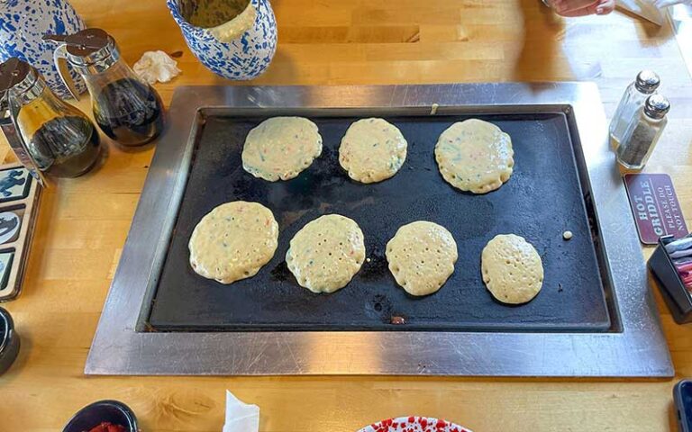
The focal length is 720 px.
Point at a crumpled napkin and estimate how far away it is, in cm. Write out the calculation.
Location: (156, 67)
Opposite edges: (132, 67), (179, 69)
Span in the image = √((179 - 132)² + (69 - 67)²) = 47 px
Physical span ≈ 6.8 cm
Distance from the camera = focal length × physical span / span in the image = 720 × 6.8 / 47 = 104.2 cm
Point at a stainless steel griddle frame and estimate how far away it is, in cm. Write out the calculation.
Location: (383, 348)
Opposite edges: (122, 263), (640, 258)
Span in the image = √((640 - 122)² + (263 - 258)²) = 518 px
Physical span ≈ 58.5 cm
Distance from the camera = focal length × physical span / span in the image = 720 × 58.5 / 518 = 81.3 cm
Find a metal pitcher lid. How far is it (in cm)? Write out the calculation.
Location: (86, 45)
Opposite edges: (43, 39), (114, 48)
Span in the image = √((114 - 43)² + (48 - 39)²) = 72 px
Physical span ≈ 8.4 cm
Distance from the camera = focal length × physical span / span in the image = 720 × 8.4 / 72 = 84.0 cm
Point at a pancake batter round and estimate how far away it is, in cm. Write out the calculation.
Location: (233, 241)
Opposite edges: (192, 266), (273, 217)
Span in the image = √((273 - 192)² + (266 - 217)²) = 95 px
Physical span ≈ 11.4 cm
Distance from the camera = focal length × physical span / span in the image = 720 × 11.4 / 95 = 86.4 cm
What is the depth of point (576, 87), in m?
0.976
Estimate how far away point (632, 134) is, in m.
0.885
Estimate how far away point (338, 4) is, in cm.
111.3
